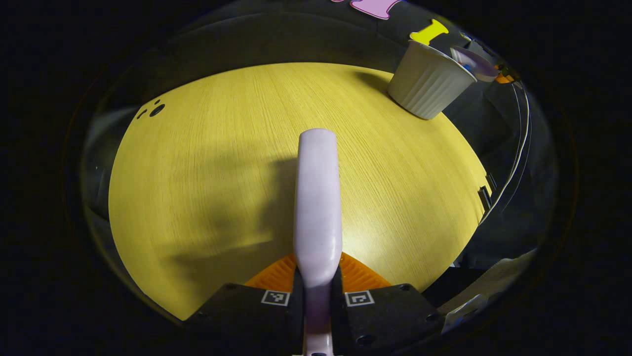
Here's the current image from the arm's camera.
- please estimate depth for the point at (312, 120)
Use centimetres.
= 22.3
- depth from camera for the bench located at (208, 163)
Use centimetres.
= 16.4
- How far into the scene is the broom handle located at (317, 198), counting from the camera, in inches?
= 4.3
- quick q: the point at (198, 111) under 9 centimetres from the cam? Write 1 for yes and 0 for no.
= 0
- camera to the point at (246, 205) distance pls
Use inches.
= 6.1
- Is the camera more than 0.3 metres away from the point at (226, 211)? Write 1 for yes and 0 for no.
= 0
